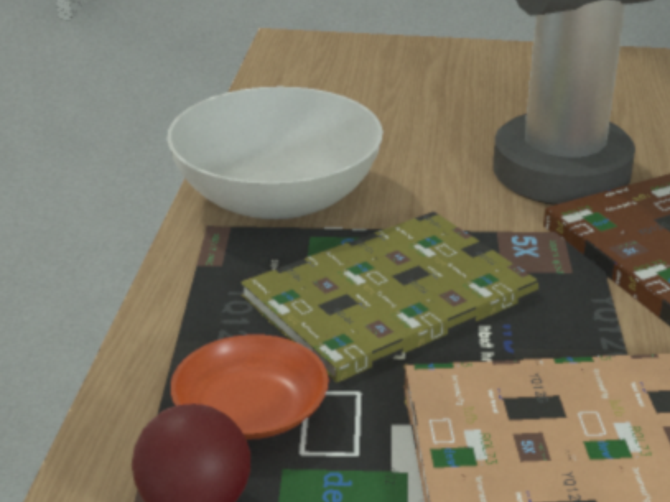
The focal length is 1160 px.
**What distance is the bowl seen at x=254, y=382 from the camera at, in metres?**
0.761

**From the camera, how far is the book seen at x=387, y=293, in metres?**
0.833

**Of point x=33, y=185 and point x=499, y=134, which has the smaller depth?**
point x=499, y=134

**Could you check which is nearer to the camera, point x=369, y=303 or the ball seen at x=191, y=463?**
ball seen at x=191, y=463

